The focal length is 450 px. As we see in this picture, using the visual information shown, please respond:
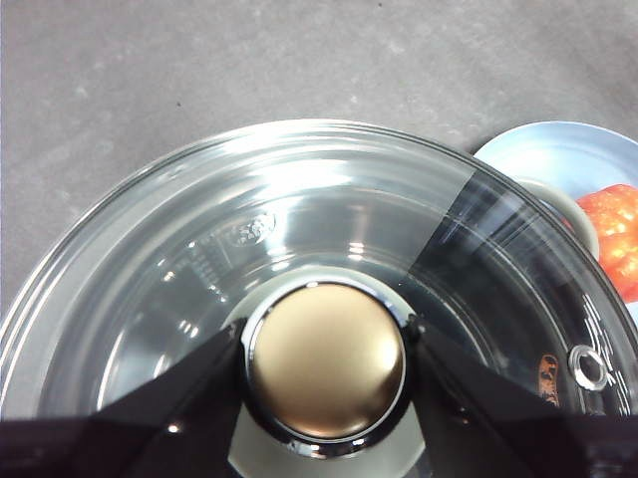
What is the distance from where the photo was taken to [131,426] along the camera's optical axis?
6.7cm

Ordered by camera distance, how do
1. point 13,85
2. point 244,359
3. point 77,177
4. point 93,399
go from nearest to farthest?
point 244,359
point 93,399
point 77,177
point 13,85

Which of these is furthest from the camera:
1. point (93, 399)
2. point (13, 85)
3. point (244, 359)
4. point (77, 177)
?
point (13, 85)

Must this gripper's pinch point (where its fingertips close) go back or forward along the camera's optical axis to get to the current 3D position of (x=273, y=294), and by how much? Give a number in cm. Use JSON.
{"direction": "back", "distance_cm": 2.0}

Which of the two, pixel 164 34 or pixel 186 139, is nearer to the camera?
pixel 186 139

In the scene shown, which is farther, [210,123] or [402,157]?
[210,123]

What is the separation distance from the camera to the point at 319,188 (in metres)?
0.181

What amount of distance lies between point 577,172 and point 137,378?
0.365 meters

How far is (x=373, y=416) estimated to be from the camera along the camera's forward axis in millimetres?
101

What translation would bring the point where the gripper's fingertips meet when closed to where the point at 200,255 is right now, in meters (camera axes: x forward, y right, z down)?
(0.045, -0.049, -0.021)

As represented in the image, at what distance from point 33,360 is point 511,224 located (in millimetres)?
173

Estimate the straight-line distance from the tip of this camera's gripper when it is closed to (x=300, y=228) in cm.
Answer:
6.3

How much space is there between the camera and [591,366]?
0.531 feet

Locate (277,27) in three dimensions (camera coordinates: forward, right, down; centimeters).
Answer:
(43.6, -4.7, -20.4)

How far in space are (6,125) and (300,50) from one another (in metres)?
0.267

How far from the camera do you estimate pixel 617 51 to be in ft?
1.414

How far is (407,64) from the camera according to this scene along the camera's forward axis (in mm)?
421

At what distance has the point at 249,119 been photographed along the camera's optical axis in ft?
1.294

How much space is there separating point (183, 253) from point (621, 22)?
19.37 inches

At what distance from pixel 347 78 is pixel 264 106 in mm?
80

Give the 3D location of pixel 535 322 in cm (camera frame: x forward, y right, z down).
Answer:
(17.1, 7.9, 3.1)

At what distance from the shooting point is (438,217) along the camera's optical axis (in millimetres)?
183

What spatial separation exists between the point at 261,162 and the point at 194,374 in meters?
0.098

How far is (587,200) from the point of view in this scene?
0.320 m

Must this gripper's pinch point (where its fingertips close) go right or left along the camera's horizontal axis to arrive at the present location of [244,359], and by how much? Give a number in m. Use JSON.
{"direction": "left", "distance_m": 0.020}

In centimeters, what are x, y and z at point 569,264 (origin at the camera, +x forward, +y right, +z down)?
(16.9, 9.0, 0.9)

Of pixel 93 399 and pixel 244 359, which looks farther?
pixel 93 399
